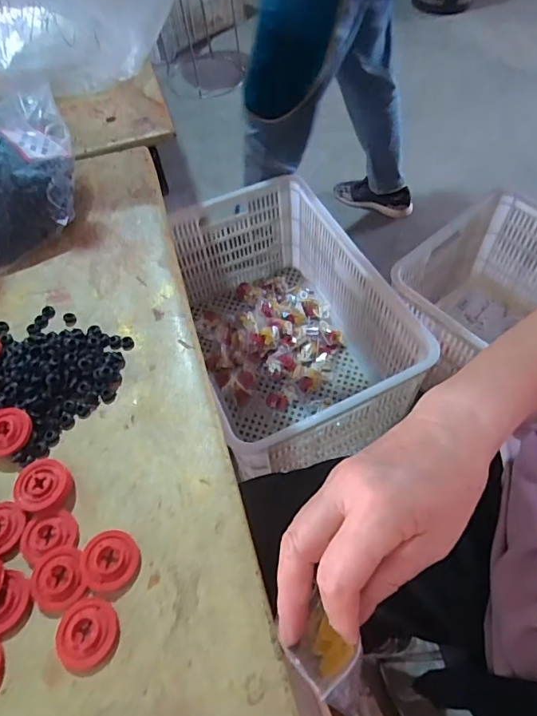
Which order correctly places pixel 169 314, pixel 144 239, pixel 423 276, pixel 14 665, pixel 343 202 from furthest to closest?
pixel 343 202 > pixel 423 276 > pixel 144 239 > pixel 169 314 > pixel 14 665

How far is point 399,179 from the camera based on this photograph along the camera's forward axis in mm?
1400

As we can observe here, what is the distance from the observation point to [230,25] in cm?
201.6

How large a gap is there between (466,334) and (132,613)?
0.798 metres

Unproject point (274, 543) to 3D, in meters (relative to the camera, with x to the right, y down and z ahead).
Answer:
(0.006, 0.160, 0.421)

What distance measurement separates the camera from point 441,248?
3.526ft

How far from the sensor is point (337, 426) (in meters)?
0.902

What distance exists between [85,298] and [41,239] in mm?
77

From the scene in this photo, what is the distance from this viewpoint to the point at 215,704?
10.14 inches

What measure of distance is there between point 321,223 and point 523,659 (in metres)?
0.919

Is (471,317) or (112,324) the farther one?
(471,317)

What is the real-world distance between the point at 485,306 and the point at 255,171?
0.718 m

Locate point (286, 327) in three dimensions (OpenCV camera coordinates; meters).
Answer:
(0.049, -0.082, 1.211)

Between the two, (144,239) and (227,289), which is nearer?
(144,239)

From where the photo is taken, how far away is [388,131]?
130.6 cm

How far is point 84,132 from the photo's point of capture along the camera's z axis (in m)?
0.529

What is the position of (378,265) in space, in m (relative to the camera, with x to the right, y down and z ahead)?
(0.381, -0.322, 1.570)

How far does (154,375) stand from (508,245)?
3.574ft

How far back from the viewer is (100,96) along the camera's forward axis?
57.0 cm

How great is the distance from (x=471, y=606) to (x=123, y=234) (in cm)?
46.3

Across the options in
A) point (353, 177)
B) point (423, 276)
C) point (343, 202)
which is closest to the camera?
point (423, 276)

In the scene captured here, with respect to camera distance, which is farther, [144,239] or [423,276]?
[423,276]

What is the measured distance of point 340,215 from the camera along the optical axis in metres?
1.483
